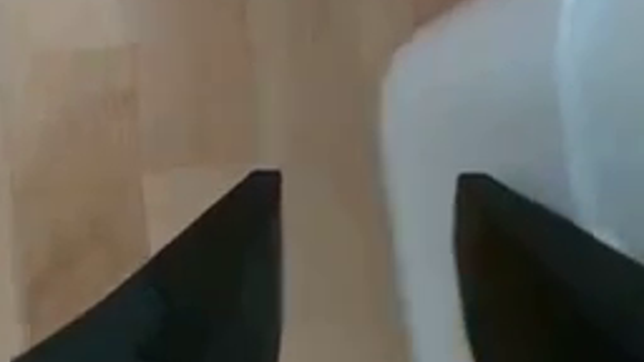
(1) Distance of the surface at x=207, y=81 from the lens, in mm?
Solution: About 305 mm from the camera.
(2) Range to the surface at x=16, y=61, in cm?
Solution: Estimated at 28.6 cm.
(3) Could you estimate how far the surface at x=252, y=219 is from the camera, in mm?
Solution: I'd say 91 mm.
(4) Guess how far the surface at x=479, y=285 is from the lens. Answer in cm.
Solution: Maybe 9.8 cm.
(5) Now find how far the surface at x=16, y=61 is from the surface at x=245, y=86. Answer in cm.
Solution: roughly 8.4 cm
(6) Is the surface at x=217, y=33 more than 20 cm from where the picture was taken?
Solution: yes
